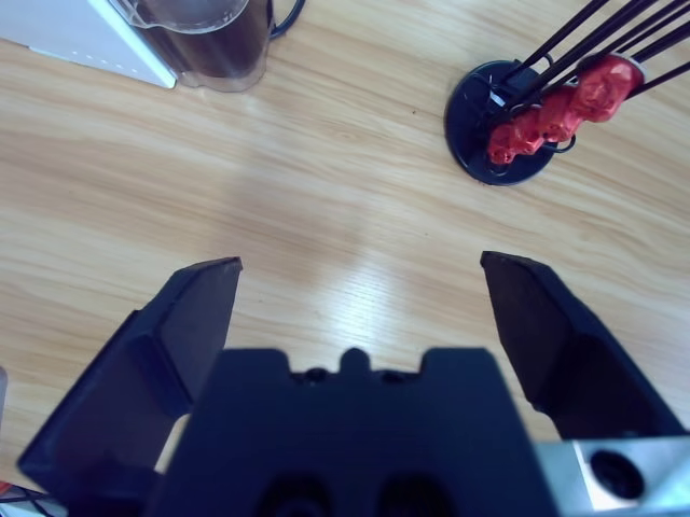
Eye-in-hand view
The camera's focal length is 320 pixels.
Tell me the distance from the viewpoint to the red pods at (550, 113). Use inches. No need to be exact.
8in

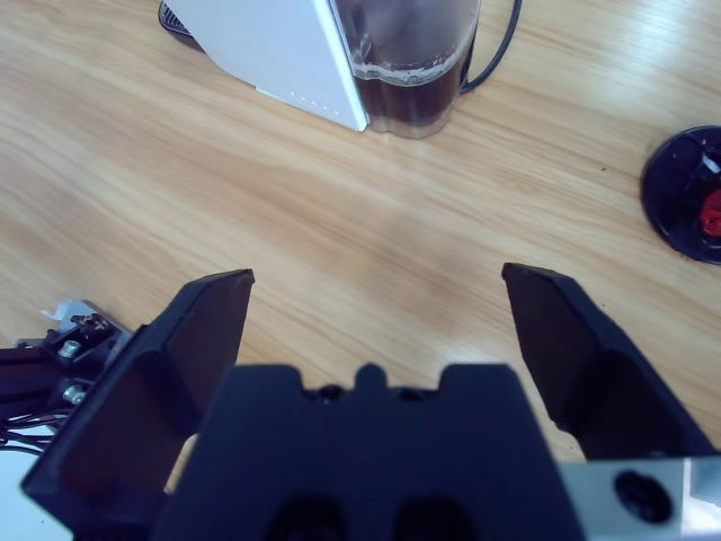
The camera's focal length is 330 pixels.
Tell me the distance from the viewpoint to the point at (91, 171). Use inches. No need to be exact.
14in

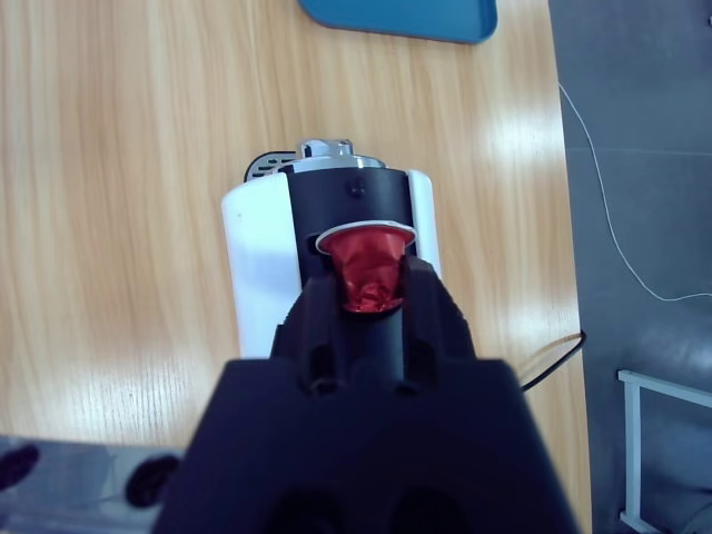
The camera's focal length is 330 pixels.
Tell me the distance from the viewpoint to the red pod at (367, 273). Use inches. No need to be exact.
5in

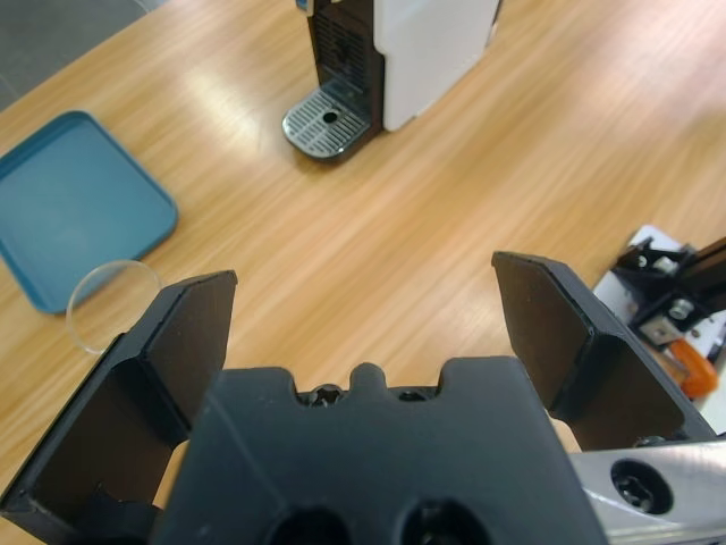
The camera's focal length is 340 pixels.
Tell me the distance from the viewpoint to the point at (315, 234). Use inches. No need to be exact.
14in

